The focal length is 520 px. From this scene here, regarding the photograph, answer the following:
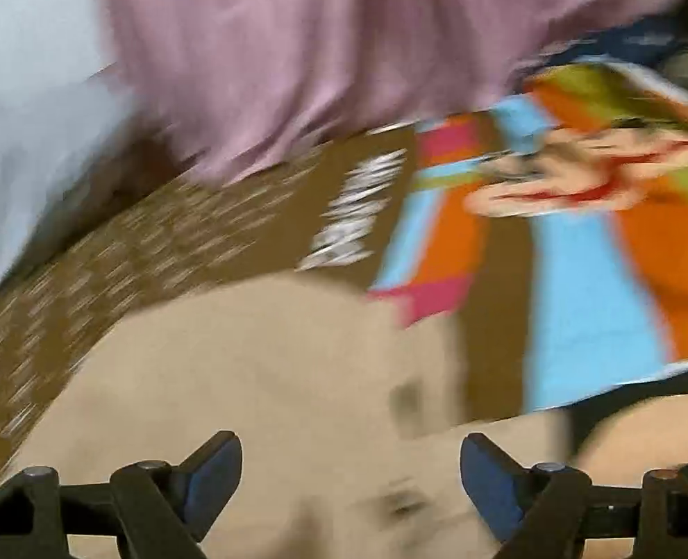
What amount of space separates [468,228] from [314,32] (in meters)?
0.78

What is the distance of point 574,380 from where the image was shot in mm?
283

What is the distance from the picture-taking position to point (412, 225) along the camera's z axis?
1.979 feet

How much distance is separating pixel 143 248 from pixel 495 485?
79.2 cm

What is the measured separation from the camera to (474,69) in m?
1.24

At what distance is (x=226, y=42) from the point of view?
3.986 ft

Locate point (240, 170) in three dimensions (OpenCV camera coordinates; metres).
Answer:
(-0.217, -0.231, 1.062)

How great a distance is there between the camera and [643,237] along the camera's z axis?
0.39 metres

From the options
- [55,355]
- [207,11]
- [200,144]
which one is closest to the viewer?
[55,355]

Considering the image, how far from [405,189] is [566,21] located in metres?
0.86

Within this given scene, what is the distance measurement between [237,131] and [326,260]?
0.70m

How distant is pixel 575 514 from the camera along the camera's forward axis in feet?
0.24

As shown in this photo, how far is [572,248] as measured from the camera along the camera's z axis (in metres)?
0.45

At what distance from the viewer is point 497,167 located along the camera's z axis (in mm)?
718

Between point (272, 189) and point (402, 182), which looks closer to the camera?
point (402, 182)

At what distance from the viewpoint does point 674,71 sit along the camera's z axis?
879 mm

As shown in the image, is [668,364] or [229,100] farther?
[229,100]

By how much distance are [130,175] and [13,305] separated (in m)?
0.66

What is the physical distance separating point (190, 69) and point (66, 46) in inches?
22.12

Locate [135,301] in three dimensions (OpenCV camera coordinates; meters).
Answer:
(-0.267, 0.025, 0.626)

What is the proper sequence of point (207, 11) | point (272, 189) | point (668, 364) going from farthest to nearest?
point (207, 11), point (272, 189), point (668, 364)

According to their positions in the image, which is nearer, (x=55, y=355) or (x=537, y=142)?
(x=55, y=355)

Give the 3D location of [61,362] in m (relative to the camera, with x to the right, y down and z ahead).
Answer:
(-0.319, 0.089, 0.518)
